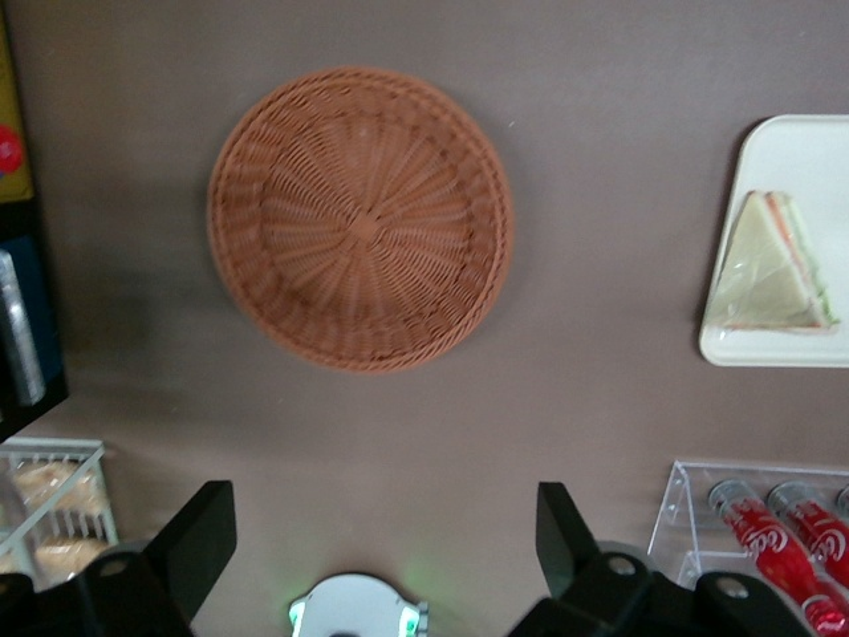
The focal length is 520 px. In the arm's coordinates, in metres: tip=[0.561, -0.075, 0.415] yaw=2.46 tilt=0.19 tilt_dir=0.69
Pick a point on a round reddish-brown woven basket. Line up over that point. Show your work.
Round reddish-brown woven basket: pixel (361, 209)
Where the gripper would land: (428, 243)
Offset right in the image ~ -0.068 m
Offset up in the image ~ 0.036 m
Image right, in the arm's axes = (cos(yaw), sin(yaw)) = (cos(2.46), sin(2.46)) = (-0.777, 0.630)
Image up, in the arm's axes = (-sin(yaw), cos(yaw)) = (-0.630, -0.777)
Move = offset right * image right + offset up * image up = -0.068 * (-0.777, 0.630) + 0.036 * (-0.630, -0.777) = (0.030, -0.071) m
Goal = tip + move = (0.561, -0.075) + (0.030, -0.071) = (0.591, -0.146) m
Length of the move = sqrt(0.030**2 + (-0.071)**2) = 0.077 m
Lined up to begin with (within 0.02 m)? 0.077 >= 0.02, so no
